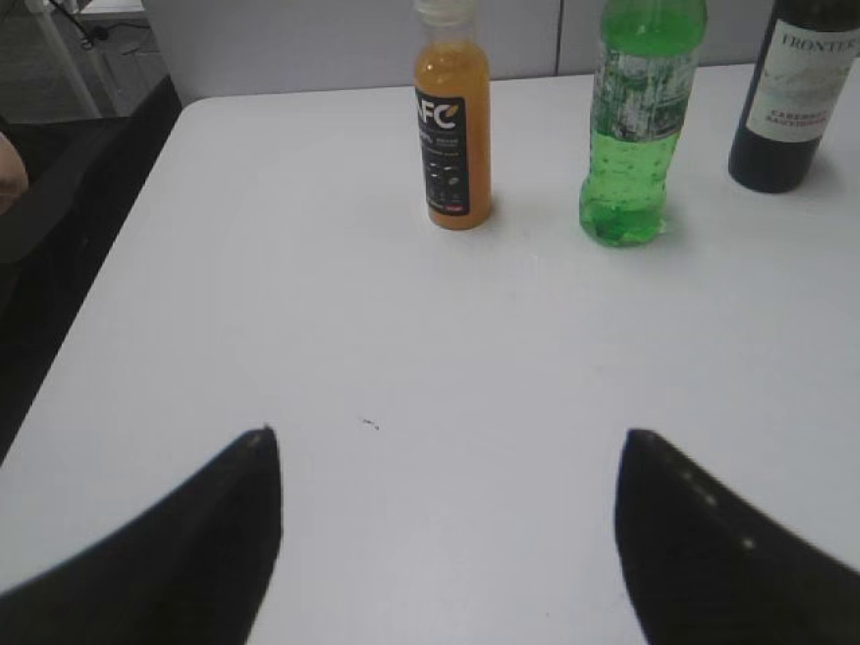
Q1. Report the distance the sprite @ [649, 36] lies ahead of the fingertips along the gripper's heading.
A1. 30.2 cm

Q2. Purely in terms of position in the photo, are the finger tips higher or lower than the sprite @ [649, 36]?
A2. Lower

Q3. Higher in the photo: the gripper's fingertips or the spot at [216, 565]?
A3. The gripper's fingertips

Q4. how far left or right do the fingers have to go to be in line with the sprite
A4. Right: 11.7 cm

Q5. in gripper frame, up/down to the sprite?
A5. Up: 8.2 cm

